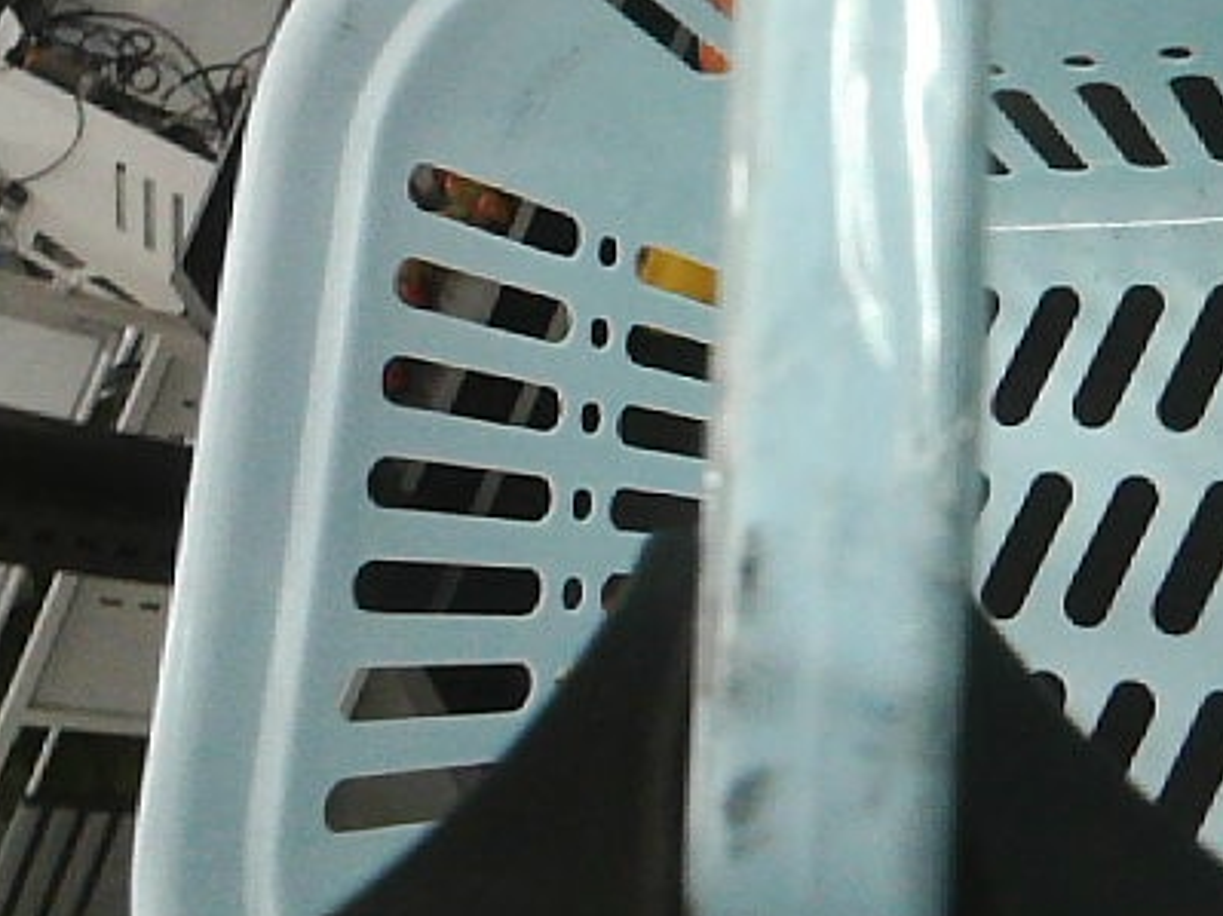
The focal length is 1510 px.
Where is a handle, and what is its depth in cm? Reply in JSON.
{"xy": [841, 543], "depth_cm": 8.0}
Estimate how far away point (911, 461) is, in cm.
8.0
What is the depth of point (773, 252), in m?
0.084
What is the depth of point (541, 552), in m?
0.288
